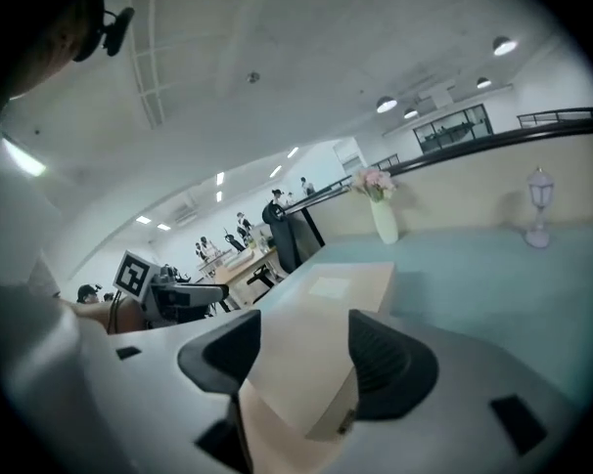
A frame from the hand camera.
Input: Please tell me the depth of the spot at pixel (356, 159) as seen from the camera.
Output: 447.0 cm.
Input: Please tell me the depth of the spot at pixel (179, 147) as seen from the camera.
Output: 172.7 cm.
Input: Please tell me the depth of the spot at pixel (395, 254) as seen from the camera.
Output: 43.9 cm.
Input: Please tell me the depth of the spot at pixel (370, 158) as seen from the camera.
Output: 448.1 cm.
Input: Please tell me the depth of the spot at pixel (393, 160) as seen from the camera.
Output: 491.3 cm.
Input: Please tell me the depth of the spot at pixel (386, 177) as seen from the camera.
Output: 38.6 cm.
